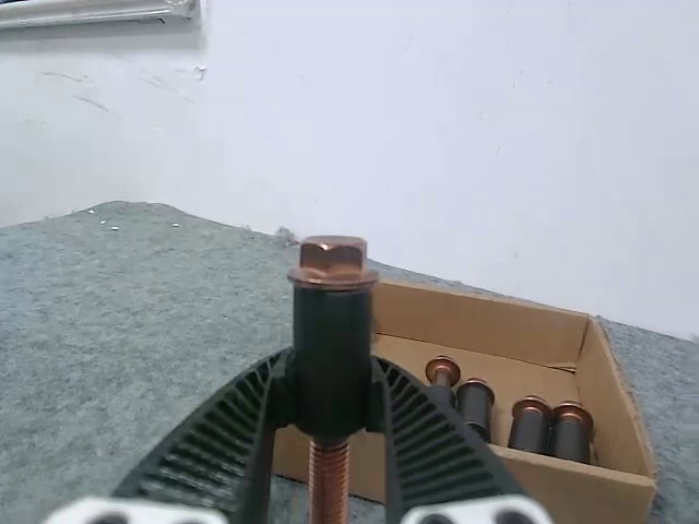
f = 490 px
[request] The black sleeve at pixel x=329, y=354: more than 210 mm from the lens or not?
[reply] Nope.
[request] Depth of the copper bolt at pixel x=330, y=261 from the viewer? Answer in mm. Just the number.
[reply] 107
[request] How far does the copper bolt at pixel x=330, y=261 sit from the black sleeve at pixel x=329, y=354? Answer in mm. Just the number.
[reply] 21
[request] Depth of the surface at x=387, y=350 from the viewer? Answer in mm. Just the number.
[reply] 352
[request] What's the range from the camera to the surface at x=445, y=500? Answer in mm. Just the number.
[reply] 79
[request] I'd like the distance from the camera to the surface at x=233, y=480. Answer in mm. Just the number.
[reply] 81
